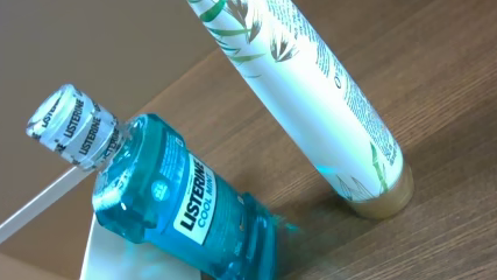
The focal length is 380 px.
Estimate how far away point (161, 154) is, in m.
0.21
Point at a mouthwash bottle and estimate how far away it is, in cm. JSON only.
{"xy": [167, 204], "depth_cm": 20.6}
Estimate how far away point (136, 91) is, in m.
0.59
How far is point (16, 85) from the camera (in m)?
0.55
